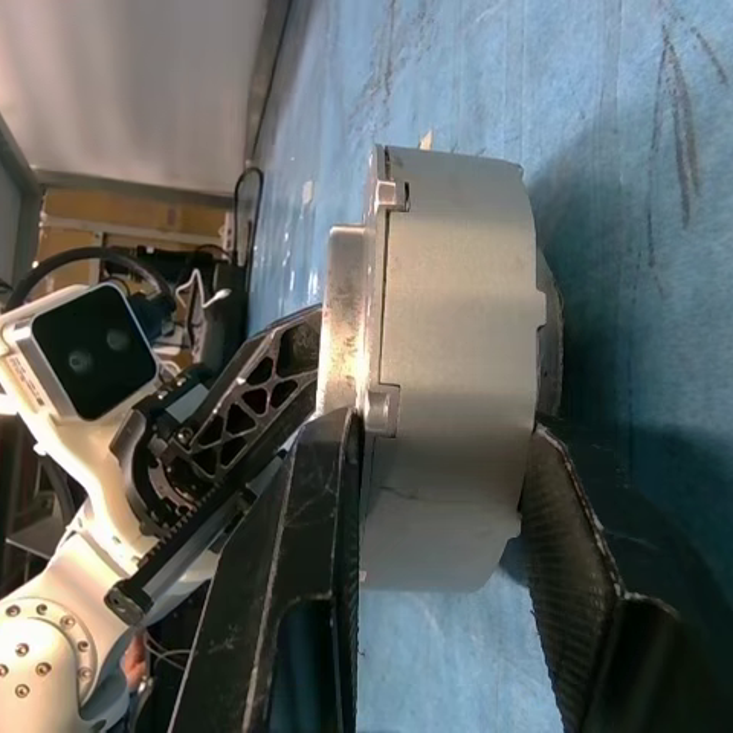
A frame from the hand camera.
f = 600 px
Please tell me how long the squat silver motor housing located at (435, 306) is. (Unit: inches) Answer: About 3.0 inches.
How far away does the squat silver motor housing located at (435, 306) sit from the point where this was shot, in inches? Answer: About 3.5 inches.
